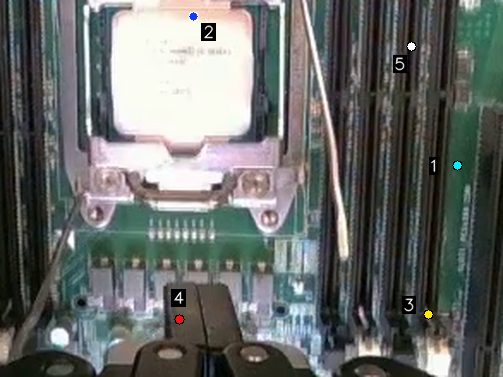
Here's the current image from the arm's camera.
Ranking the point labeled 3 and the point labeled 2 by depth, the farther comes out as the point labeled 3.
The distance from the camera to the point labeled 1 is 0.224 m.
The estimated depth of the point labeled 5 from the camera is 0.210 m.
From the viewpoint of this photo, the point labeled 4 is 0.134 m away.
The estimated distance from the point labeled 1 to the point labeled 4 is 0.124 m.
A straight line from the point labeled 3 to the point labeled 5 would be 0.086 m long.
